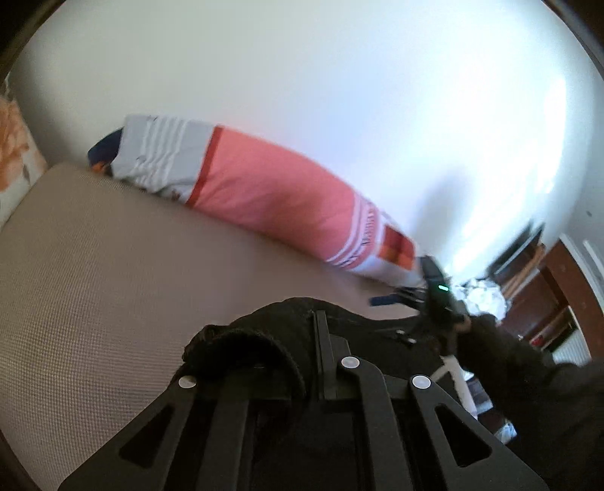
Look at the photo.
**Question:** How far does the spot at (307, 161) lie from the point of view of this shot?
**Answer:** around 42.9 cm

**Question:** Please give distance of the spot at (228, 270) from the point at (264, 340).
**Answer:** around 25.6 cm

**Question:** Of the point at (264, 340) and the spot at (268, 259), which lies nearer to the camera?
**Answer:** the point at (264, 340)

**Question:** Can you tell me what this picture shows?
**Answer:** A wide-angle view of a beige padded surface with cushions along a pale wall, some dark cloth near the gripper in front, and a dark-sleeved arm holding a black device on the right.

**Question:** For the spot at (167, 346) and the spot at (130, 159), whose distance to the camera is larger?
**Answer:** the spot at (130, 159)

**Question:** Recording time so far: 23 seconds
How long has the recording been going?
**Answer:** 23 seconds

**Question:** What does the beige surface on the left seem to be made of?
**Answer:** It seems to be made of woven fabric.

